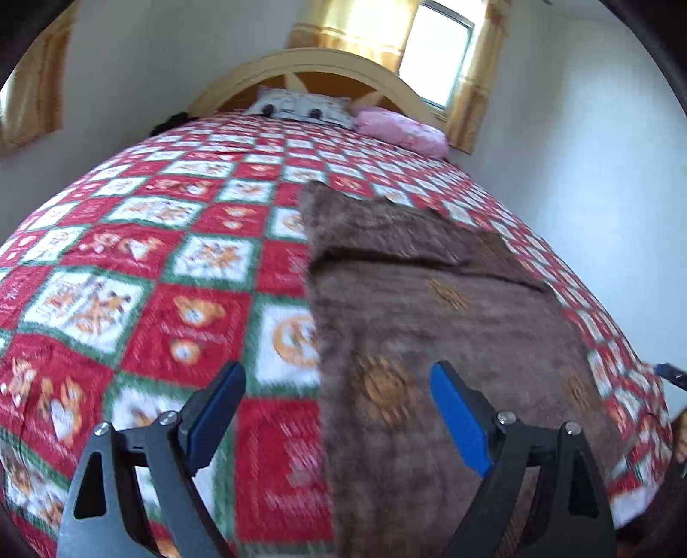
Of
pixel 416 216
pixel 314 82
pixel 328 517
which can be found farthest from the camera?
pixel 314 82

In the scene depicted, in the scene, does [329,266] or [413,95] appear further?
[413,95]

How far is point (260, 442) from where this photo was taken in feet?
0.442

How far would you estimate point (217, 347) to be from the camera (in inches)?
6.87

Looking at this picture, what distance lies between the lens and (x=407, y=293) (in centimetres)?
27.5

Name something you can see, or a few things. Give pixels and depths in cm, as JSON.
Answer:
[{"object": "grey pillow", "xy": [301, 107], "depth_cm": 123.2}, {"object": "wooden headboard", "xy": [309, 69], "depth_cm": 126.5}, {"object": "brown knit sweater", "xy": [430, 309], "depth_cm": 26.2}, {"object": "pink pillow", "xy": [399, 129], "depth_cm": 127.9}]

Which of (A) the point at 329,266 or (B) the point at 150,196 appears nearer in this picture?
(A) the point at 329,266

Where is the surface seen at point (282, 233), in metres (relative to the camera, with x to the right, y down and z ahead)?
(-0.065, -0.073, 0.313)

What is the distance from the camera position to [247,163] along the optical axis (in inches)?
19.22

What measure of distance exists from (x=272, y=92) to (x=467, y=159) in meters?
1.617

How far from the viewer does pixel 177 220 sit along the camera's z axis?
0.285 metres

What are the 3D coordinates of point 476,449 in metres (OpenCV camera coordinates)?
(0.043, 0.048, 0.061)

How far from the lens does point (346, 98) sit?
4.673 ft

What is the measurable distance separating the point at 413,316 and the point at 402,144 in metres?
1.404

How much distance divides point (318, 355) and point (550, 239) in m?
2.068

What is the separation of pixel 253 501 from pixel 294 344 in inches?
4.65

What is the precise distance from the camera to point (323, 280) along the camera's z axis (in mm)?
255

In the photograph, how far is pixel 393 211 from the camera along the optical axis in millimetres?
416
